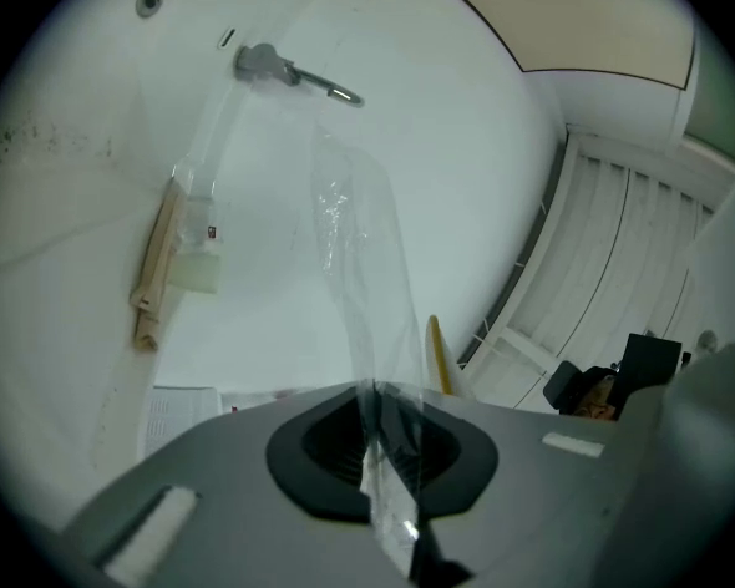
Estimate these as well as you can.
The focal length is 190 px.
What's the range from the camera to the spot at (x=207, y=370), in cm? 50.3 cm
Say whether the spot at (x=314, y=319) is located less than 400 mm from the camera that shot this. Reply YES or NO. NO
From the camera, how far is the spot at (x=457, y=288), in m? 1.001 m
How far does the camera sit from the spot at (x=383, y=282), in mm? 691 mm
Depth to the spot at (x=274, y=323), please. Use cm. 55.6 cm
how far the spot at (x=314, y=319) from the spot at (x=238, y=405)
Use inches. 18.3 in
